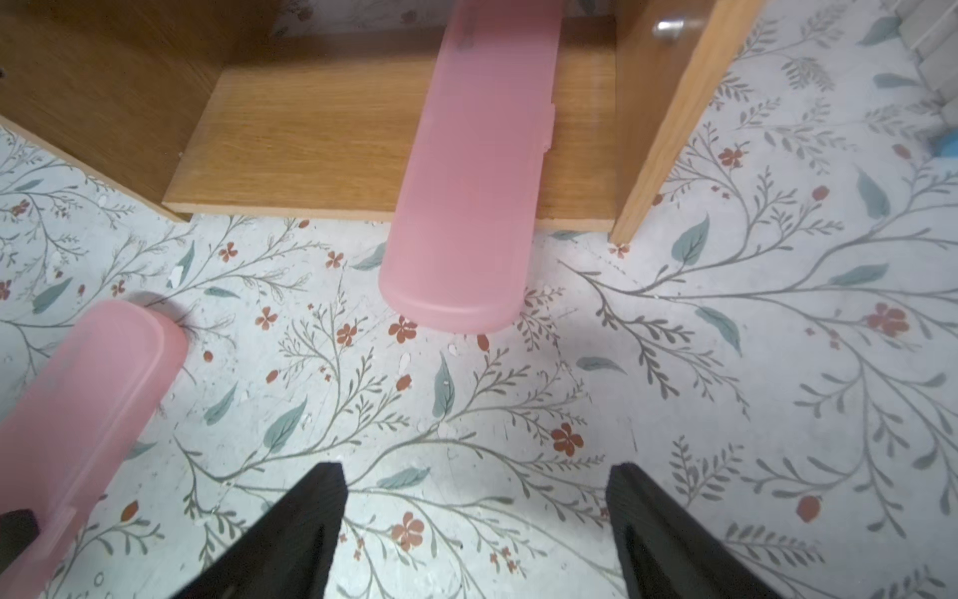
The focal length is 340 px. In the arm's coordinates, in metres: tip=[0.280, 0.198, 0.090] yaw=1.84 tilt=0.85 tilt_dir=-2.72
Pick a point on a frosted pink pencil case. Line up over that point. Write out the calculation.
Frosted pink pencil case: pixel (454, 271)
Spot straight below the gripper: (503, 465)
Error right in the image ~ -0.017 m
Error up in the image ~ 0.084 m
Image right, in the arm's axes = (cos(yaw), sin(yaw)) = (cos(1.84), sin(1.84)) = (-0.266, 0.964)
Image up, in the arm's axes = (-sin(yaw), cos(yaw)) = (-0.964, -0.266)
Move = error right * image right + error up * image up = -0.017 * (-0.266, 0.964) + 0.084 * (-0.964, -0.266) = (-0.076, -0.039) m
Target = tip + move = (0.280, 0.198) + (-0.076, -0.039) = (0.204, 0.159) m
Length of the move = sqrt((-0.076)**2 + (-0.039)**2) = 0.085 m
Lined up to begin with (within 0.02 m)? 0.085 >= 0.02, so no
